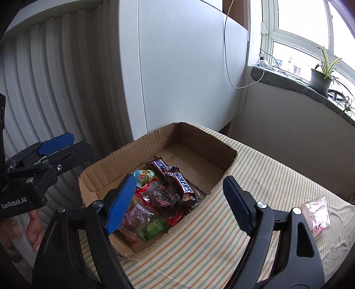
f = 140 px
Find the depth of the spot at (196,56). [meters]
~0.297 meters
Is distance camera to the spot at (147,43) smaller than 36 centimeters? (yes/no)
Yes
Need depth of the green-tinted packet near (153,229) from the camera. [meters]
~0.174 meters
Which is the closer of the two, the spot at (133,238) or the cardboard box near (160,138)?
The spot at (133,238)
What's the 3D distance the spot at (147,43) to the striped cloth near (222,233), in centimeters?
~34.2 centimeters
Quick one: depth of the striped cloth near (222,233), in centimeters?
~17.5 centimeters
